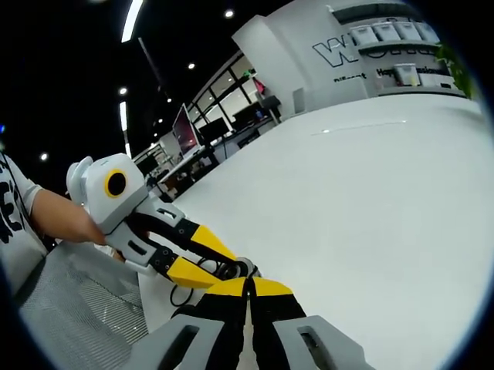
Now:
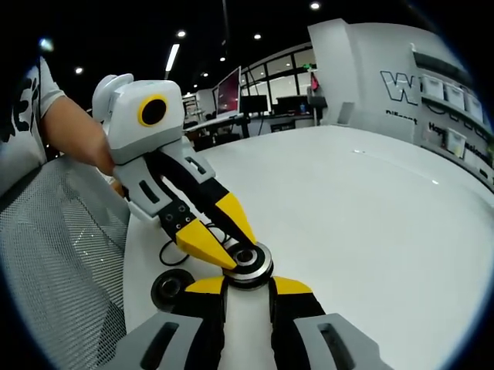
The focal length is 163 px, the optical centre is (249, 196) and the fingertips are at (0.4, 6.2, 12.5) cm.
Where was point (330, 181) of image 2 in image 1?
[299, 174]
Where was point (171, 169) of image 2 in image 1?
[151, 225]
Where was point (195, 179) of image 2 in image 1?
[169, 224]
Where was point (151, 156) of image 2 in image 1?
[130, 219]
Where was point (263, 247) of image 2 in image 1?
[244, 259]
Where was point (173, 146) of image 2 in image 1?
[144, 204]
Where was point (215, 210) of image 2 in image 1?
[194, 244]
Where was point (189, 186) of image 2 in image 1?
[170, 234]
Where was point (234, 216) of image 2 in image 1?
[209, 243]
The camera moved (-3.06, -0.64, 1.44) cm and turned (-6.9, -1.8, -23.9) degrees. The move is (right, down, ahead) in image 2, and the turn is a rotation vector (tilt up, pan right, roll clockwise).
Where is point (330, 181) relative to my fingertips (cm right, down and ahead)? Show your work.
Same point in image 1: (299, 174)
Lens distortion: too large to triangulate
Depth ≈ 26.2 cm
Right of the camera ≈ 14.4 cm
Down from the camera ≈ -2.6 cm
Offset = (right, down, depth) - fingertips = (14.4, -2.6, 26.2) - (0.4, 6.2, 12.5) = (14.0, -8.8, 13.7) cm
If I closed now, would that point be between the fingertips? no
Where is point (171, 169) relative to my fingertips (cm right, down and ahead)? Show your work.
Same point in image 1: (151, 225)
Lens distortion: too large to triangulate
Depth ≈ 14.2 cm
Right of the camera ≈ -7.4 cm
Down from the camera ≈ -2.6 cm
Offset = (right, down, depth) - fingertips = (-7.4, -2.6, 14.2) - (0.4, 6.2, 12.5) = (-7.8, -8.8, 1.7) cm
If I closed now, would that point be between the fingertips? no
